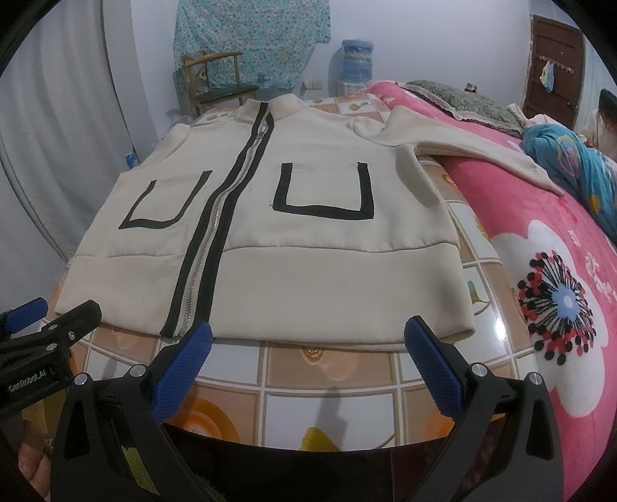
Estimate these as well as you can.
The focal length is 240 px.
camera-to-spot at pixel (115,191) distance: 0.305 metres
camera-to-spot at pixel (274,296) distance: 0.186 metres
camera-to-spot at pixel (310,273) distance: 0.201 metres
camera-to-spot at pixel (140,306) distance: 0.181 metres
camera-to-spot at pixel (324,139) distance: 0.383 metres
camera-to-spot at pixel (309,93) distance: 1.731 metres
